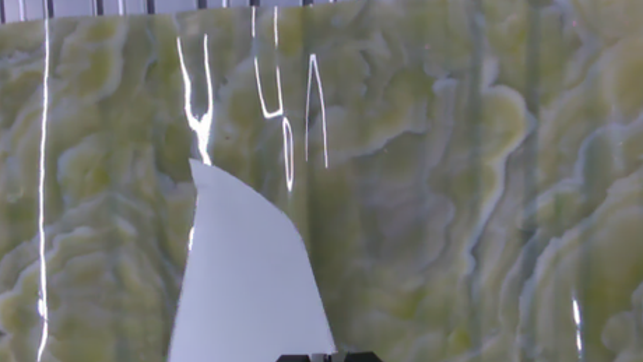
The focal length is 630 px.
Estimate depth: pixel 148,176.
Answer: 48.9 cm
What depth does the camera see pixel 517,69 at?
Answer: 44.9 cm
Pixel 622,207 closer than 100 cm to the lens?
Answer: yes
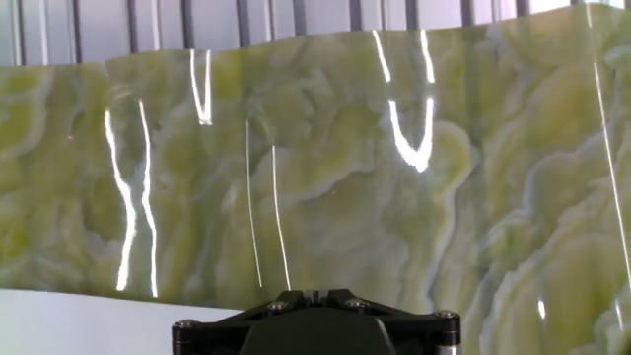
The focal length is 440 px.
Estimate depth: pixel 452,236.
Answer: 31.8 cm
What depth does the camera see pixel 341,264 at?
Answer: 31.2 cm
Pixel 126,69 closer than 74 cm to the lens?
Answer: yes
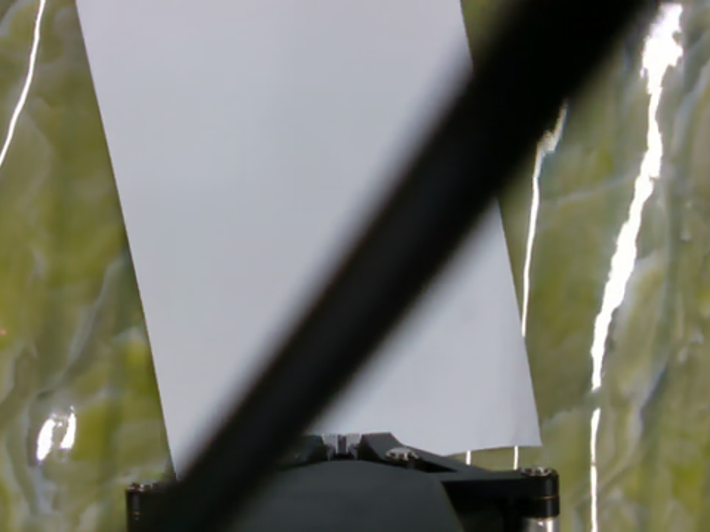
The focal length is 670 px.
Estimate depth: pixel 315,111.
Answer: 38.7 cm
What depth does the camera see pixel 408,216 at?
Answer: 39.2 cm
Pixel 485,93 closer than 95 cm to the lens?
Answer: yes
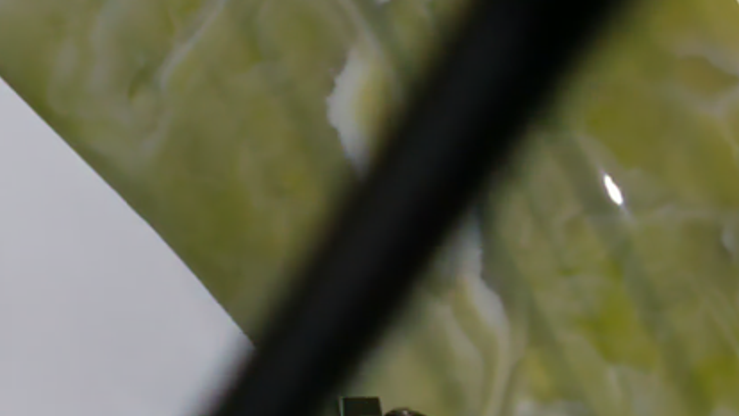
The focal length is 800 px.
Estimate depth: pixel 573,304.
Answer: 30.6 cm
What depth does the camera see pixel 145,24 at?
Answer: 27.7 cm
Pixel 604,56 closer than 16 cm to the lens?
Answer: no
